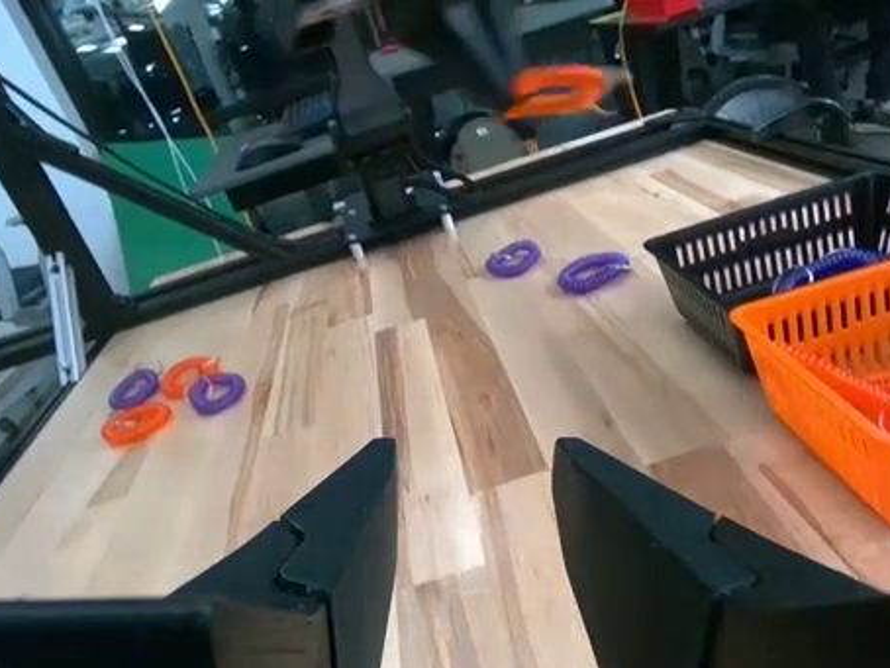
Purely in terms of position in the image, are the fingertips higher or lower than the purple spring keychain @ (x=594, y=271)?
lower
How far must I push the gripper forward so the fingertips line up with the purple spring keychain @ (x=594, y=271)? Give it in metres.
0.399
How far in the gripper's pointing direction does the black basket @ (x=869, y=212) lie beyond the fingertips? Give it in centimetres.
30.8
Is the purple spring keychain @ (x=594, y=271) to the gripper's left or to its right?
right
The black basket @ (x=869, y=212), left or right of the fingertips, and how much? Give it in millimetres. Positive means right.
+268
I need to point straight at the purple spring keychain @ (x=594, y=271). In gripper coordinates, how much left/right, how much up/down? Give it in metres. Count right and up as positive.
(+0.123, -0.058)
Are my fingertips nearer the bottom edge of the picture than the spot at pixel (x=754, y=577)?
no
